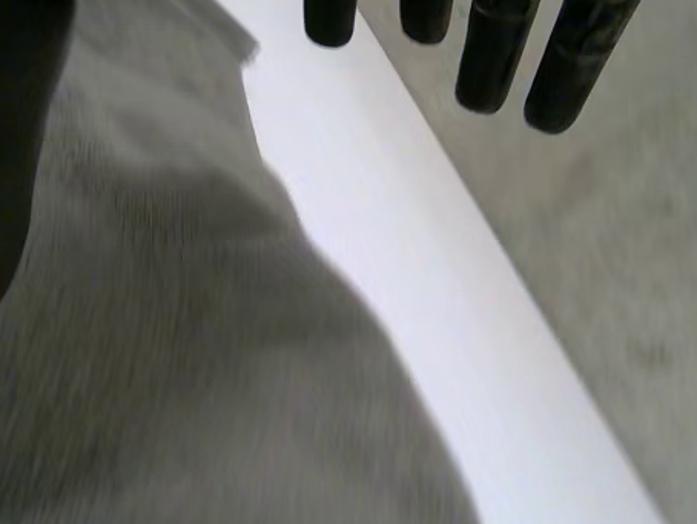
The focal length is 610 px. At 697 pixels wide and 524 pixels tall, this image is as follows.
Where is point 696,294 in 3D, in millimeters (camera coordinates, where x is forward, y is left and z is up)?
(570, -316, -29)

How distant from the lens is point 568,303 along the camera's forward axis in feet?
2.067

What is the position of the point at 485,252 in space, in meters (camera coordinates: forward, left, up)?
(0.620, -0.137, 0.009)

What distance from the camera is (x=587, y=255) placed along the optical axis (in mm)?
621

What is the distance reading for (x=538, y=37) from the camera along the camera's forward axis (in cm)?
64.6

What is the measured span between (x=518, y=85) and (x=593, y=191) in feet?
0.463

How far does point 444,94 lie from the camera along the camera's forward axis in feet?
2.323

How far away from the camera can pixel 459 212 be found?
0.625 metres

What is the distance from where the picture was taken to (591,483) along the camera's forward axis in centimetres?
51.0

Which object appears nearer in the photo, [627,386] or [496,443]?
[496,443]

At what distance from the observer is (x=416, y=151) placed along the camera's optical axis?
63.1 centimetres

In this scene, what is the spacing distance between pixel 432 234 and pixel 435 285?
0.223 feet

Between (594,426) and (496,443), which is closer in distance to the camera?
(496,443)

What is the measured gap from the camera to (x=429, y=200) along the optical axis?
58.2cm

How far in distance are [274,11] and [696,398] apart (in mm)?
527

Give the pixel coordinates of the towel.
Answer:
[128, 435]
